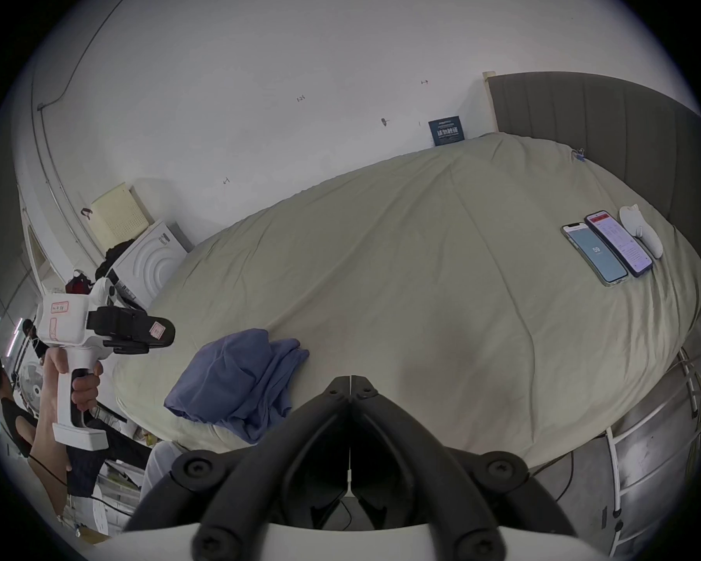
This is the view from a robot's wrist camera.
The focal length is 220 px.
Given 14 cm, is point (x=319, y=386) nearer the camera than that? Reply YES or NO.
NO
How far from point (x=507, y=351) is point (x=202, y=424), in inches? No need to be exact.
I get 19 in.
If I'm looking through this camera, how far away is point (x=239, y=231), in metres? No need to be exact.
Approximately 1.00 m.
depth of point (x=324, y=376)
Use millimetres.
That's 270 mm.
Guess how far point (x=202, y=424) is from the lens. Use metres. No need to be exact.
Point (x=202, y=424) sits about 0.28 m away.
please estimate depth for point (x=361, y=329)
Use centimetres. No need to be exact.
That's 30 cm.
